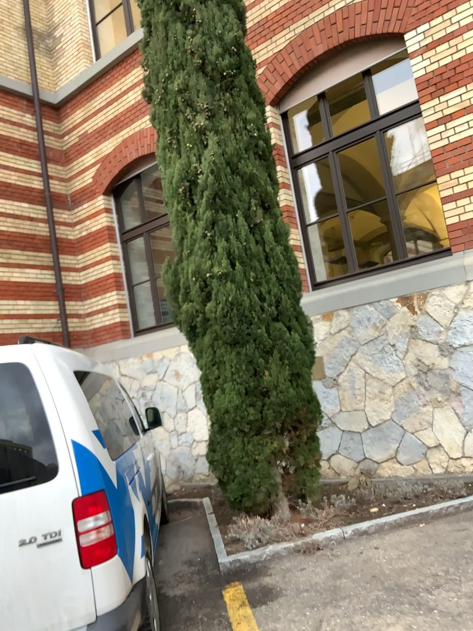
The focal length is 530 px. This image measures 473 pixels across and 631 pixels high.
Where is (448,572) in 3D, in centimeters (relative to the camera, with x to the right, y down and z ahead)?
(132, 163, 327)

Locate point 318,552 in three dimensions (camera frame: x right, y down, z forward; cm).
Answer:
(61, 180, 390)

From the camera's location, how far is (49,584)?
2207mm

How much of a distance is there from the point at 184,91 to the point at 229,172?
2.99 feet

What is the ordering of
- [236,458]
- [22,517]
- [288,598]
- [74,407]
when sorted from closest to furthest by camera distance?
1. [22,517]
2. [74,407]
3. [288,598]
4. [236,458]

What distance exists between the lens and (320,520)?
4.41 metres

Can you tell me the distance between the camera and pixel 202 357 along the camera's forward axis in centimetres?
469

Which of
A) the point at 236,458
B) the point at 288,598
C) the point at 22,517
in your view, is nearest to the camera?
the point at 22,517

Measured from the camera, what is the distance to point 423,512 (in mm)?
4277

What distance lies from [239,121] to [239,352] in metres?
2.11

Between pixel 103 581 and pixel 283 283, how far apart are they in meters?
2.92

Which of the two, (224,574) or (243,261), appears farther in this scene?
(243,261)

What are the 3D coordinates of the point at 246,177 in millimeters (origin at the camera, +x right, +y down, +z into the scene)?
(99, -1176, 4734)

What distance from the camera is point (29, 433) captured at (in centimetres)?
235

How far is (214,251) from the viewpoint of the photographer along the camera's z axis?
4.56 m

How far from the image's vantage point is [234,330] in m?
4.45

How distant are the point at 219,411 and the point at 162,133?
8.68 feet

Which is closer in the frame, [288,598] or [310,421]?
[288,598]

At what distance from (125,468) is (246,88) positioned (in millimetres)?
3552

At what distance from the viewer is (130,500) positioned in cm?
289

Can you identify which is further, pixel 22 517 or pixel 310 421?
pixel 310 421

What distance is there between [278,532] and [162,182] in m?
3.24

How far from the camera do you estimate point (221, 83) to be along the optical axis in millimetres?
4871
